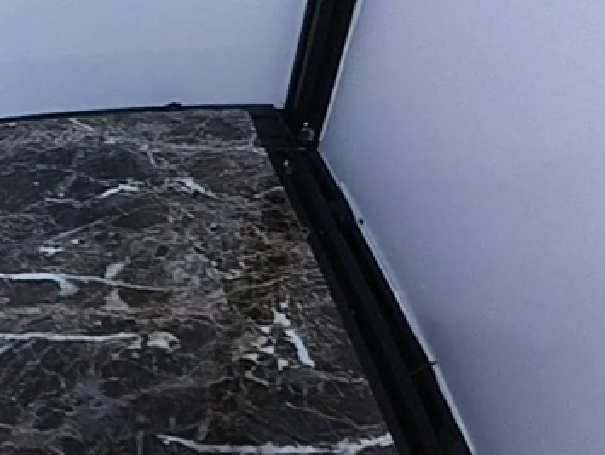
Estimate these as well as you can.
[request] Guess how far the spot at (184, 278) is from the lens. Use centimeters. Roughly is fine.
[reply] 33 cm
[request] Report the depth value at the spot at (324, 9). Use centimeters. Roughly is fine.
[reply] 46 cm
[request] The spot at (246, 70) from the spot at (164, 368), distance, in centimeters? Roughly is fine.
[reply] 30 cm
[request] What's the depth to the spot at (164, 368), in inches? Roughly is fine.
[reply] 11 in
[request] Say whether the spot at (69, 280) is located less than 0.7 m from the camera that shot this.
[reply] Yep
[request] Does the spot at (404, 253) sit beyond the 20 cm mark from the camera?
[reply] Yep
